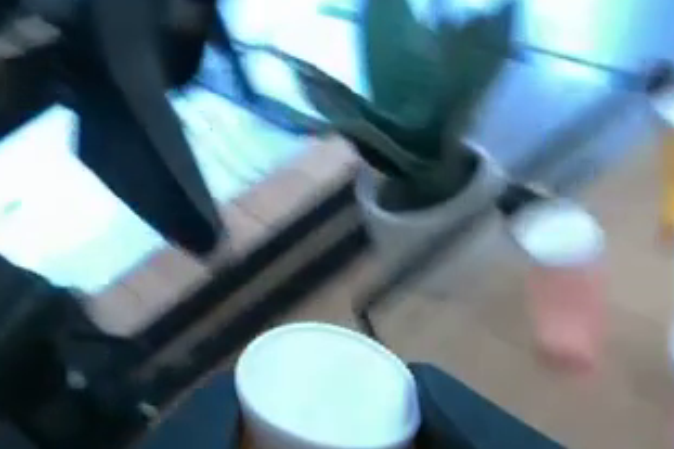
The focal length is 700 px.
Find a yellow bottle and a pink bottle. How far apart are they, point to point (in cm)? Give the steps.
Yellow bottle: at (326, 387), depth: about 9.6 cm
Pink bottle: at (558, 233), depth: about 24.1 cm
Difference in the image plane: about 9.8 cm
Depth difference = 24.1 - 9.6 = 14.5 cm
Total distance = sqrt(difference in the image plane^2 + depth difference^2) = sqrt(9.8^2 + 14.5^2) = 17.5 cm
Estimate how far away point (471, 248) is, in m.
0.343
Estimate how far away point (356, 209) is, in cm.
61.1
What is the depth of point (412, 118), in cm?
42.8
